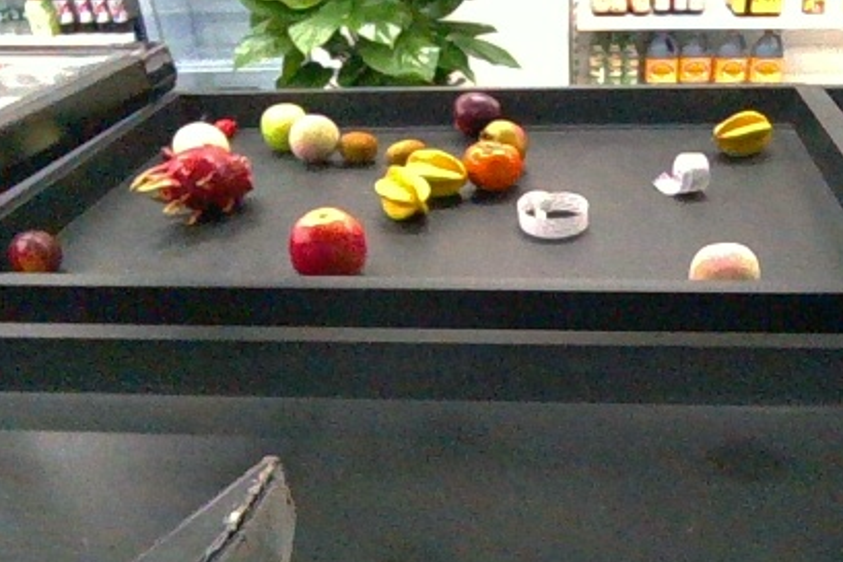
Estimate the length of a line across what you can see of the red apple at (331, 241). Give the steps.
Physical size ≈ 9.5 cm
Edge pixels: (289, 241), (365, 241)
Size in pixels = 365 − 289 = 76 px
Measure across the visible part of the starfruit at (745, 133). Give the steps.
Physical size ≈ 9.2 cm
Edge pixels: (714, 133), (771, 133)
Size in pixels = 771 − 714 = 57 px
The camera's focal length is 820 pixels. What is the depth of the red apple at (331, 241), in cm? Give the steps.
Depth = focal length × physical size / size in pixels = 820 × 9.5 / 76 = 102.5 cm
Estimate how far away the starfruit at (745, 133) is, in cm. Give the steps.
Depth = focal length × physical size / size in pixels = 820 × 9.2 / 57 = 132.4 cm
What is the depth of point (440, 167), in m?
1.238
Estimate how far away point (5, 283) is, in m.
0.903
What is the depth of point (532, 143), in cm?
142.5
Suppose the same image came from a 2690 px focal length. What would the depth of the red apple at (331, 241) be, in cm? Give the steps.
Depth = focal length × physical size / size in pixels = 2690 × 9.5 / 76 = 336.2 cm
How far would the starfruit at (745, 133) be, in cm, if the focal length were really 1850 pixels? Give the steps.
Depth = focal length × physical size / size in pixels = 1850 × 9.2 / 57 = 298.6 cm
